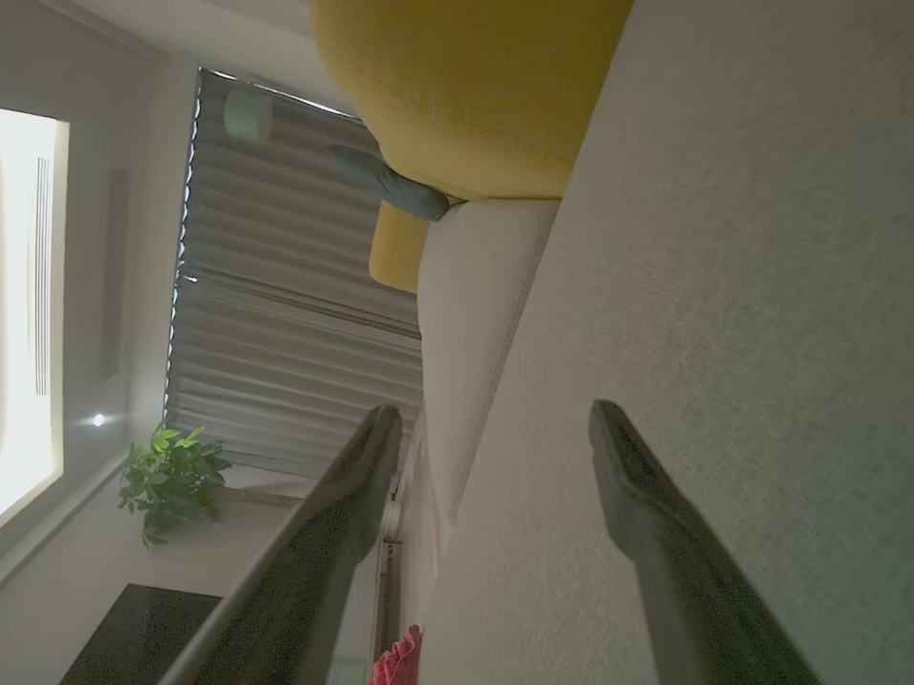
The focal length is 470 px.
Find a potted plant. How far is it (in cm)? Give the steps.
Location: (169, 480)
Opposite edges: (149, 445), (199, 520)
Span in pixels = sqrt((199 - 149)**2 + (520 - 445)**2) = 90 px
Actual span ~ 62.5 cm
Distance = focal length * actual span / span in pixels = 470 * 62.5 / 90 = 326.4 cm
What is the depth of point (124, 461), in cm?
370.8
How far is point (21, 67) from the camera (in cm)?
205.5
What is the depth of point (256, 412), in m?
4.039
